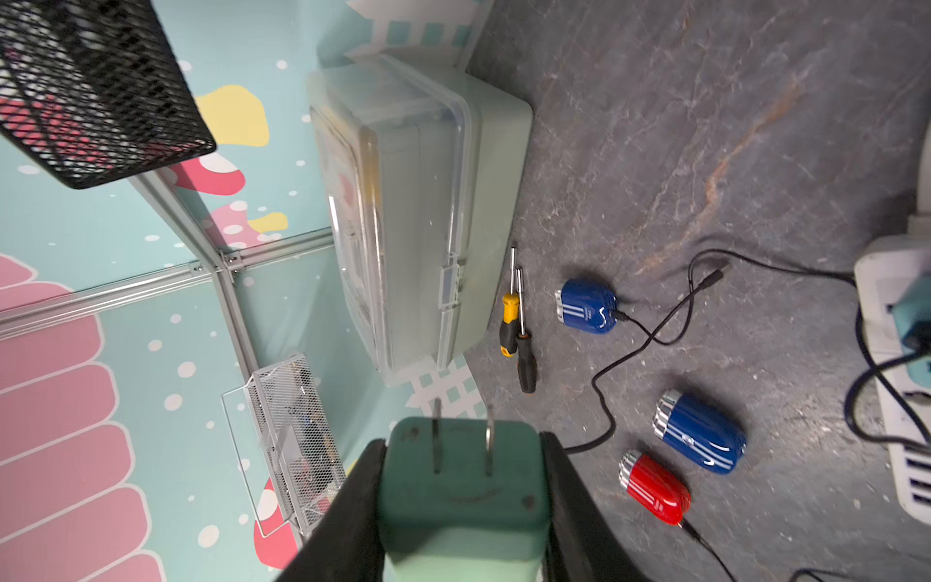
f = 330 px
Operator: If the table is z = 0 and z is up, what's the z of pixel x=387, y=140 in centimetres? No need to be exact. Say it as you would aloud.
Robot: nineteen centimetres
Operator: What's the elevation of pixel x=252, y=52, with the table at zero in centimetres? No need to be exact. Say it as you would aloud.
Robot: twenty-six centimetres
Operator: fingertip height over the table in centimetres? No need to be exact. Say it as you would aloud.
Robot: twenty-eight centimetres
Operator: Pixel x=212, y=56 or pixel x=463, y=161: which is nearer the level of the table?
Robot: pixel x=463, y=161
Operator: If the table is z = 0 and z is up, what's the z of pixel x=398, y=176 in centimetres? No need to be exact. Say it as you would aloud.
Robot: eighteen centimetres
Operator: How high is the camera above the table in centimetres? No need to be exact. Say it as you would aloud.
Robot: thirty-one centimetres
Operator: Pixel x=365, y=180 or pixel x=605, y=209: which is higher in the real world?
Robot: pixel x=365, y=180
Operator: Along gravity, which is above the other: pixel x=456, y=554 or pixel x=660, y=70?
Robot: pixel x=456, y=554
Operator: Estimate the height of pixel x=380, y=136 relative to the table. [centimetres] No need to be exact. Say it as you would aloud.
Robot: nineteen centimetres
